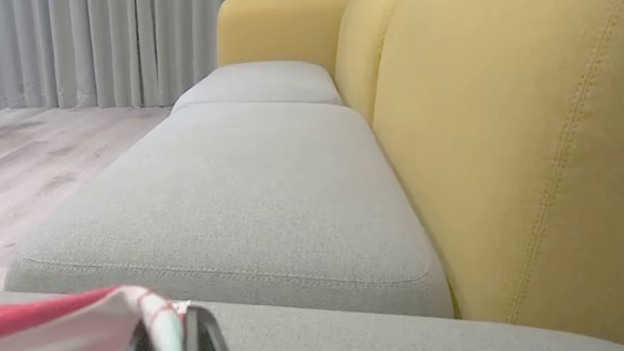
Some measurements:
In this photo, of the yellow back cushion located at (607, 124) and point (283, 218), the more distant one is point (283, 218).
In this photo, of point (591, 317) and point (117, 57), the more distant one is point (117, 57).
In this photo, of point (427, 115) and point (402, 345), the more distant one is point (427, 115).
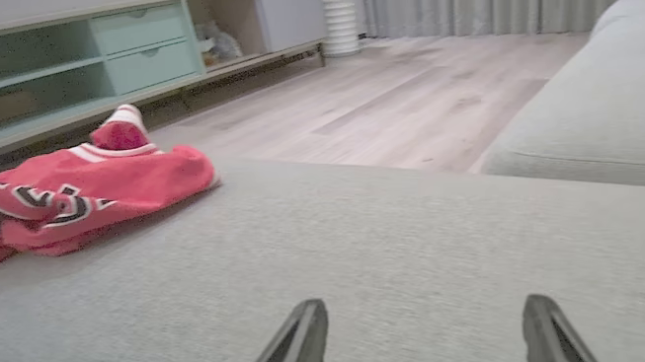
In this photo, of the garment located at (42, 199) and point (343, 147), the more distant one is point (343, 147).
In this photo, of point (584, 29) and point (432, 36), the more distant one is point (432, 36).
In this photo, of point (585, 0) and point (320, 137), the more distant one is point (585, 0).
